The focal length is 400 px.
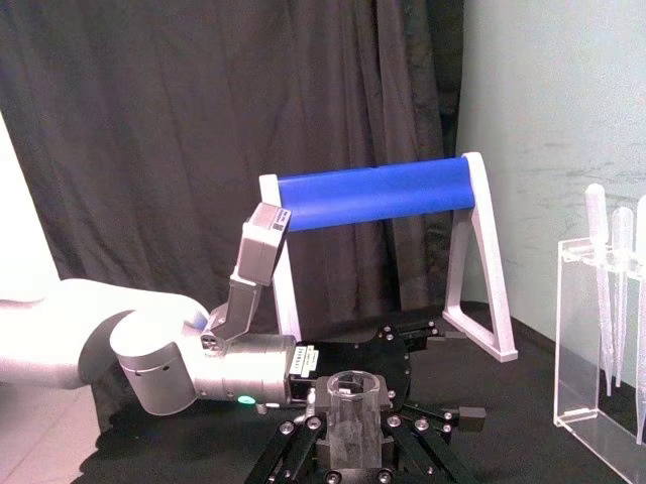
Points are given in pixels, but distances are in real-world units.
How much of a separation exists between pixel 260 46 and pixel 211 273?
664 millimetres

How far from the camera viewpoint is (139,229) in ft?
3.91

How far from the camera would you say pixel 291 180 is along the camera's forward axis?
49.5 centimetres

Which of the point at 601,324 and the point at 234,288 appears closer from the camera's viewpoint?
the point at 234,288

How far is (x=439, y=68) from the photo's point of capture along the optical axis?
1038 mm

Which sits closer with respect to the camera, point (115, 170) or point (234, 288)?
point (234, 288)

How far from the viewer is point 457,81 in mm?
1063

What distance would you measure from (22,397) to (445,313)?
96.18 inches

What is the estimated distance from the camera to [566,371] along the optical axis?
1.277ft

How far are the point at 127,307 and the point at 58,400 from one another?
2.19 m

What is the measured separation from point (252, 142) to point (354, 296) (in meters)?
0.52

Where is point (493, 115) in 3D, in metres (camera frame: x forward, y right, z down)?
(1.085, 0.456, -0.366)

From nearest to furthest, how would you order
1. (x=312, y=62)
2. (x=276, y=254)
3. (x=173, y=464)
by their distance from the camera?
(x=276, y=254) < (x=173, y=464) < (x=312, y=62)

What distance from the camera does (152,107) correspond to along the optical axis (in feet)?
3.69

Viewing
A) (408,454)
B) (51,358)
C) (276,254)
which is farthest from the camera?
(51,358)

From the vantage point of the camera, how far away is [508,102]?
3.318 ft

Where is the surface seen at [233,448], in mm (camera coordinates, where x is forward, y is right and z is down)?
(423, -100, 215)

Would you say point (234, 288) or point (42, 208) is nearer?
point (234, 288)

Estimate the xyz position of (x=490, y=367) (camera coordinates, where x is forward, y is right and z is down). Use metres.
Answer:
(0.521, 0.214, 0.157)

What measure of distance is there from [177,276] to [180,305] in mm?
902

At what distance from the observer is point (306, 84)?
1.09m

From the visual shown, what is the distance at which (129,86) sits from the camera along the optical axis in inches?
43.91

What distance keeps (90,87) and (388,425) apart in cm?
130.9
